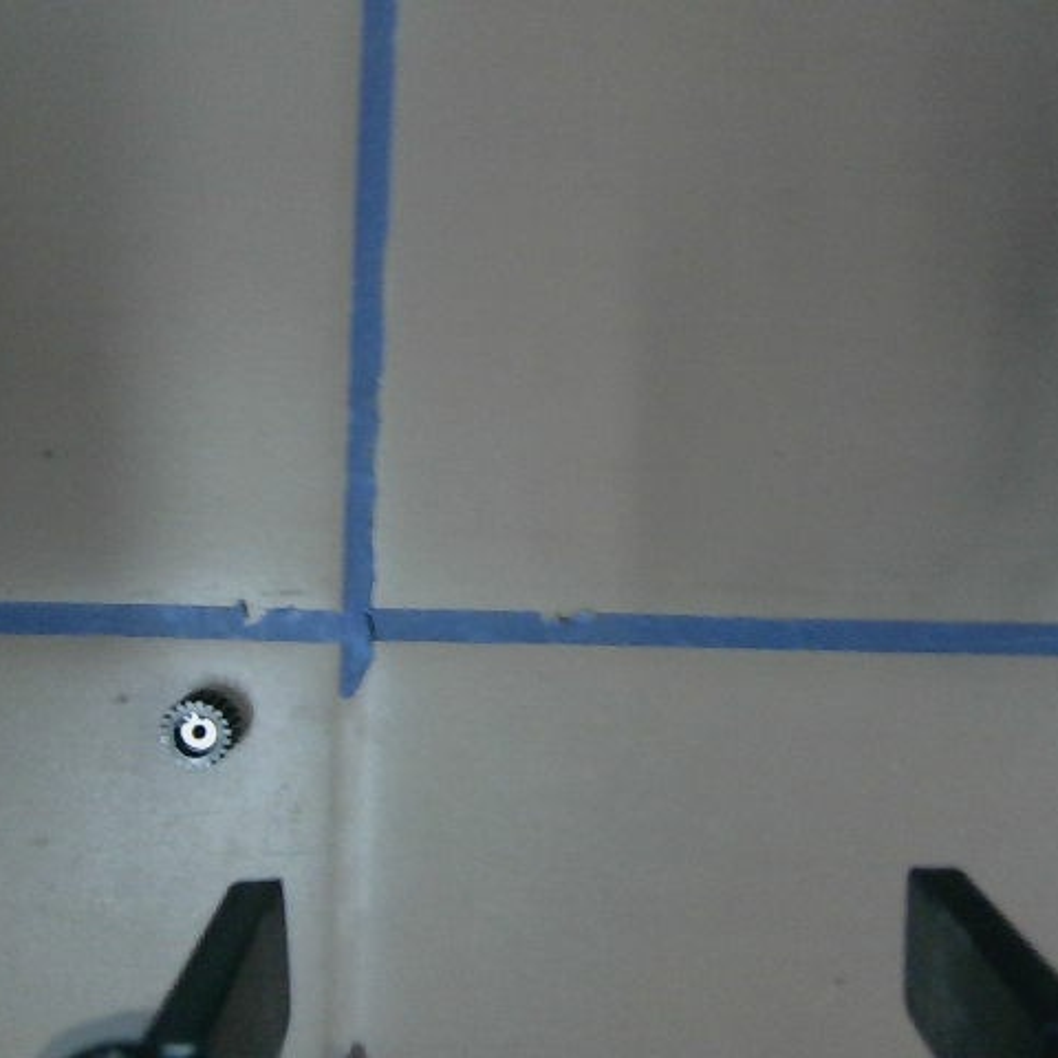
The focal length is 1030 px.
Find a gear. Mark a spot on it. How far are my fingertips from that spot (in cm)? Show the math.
Where the fingertips would meet: pixel (588, 898), depth: about 16.0 cm
Gear: pixel (203, 721), depth: about 31.0 cm
Forward = object depth - fingertip depth = 31.0 - 16.0 = 15.0 cm
Right of the fingertips: about -10.5 cm
Down from the fingertips: about 0.1 cm
Distance = sqrt(forward^2 + right^2 + down^2) = sqrt(15.0^2 + (-10.5)^2 + 0.1^2) = 18.3 cm
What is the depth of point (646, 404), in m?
0.302
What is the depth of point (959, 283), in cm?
30.0
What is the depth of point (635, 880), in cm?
31.6
